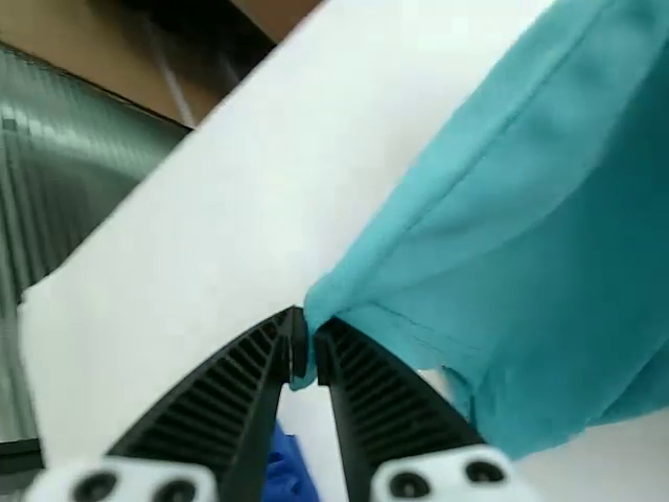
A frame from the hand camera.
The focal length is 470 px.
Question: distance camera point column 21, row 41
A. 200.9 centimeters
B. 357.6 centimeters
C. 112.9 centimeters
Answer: C

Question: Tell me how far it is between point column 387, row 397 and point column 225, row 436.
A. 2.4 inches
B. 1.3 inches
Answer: B

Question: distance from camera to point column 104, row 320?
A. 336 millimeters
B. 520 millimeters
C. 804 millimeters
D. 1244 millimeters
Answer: B

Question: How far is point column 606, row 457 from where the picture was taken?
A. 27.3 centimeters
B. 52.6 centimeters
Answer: A

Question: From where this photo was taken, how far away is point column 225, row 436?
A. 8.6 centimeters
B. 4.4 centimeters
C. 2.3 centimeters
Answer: A

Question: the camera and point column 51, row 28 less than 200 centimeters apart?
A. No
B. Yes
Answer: B

